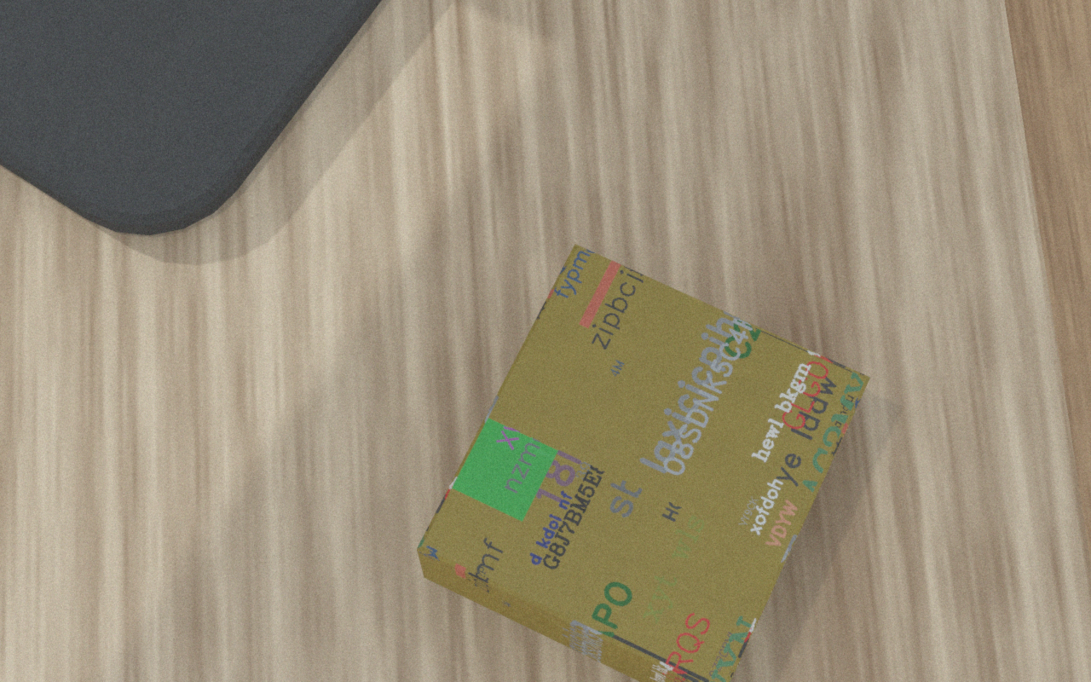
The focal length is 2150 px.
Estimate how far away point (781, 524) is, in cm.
45.3
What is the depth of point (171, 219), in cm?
49.9
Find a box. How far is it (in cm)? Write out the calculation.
Pixel: (641, 475)
Edge pixels: (560, 643), (715, 307)
Span in pixels = sqrt((715 - 560)^2 + (643 - 307)^2) = 370 px
Actual span: about 8.0 cm
Distance = focal length * actual span / span in pixels = 2150 * 8.0 / 370 = 46.5 cm
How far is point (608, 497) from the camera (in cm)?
45.6
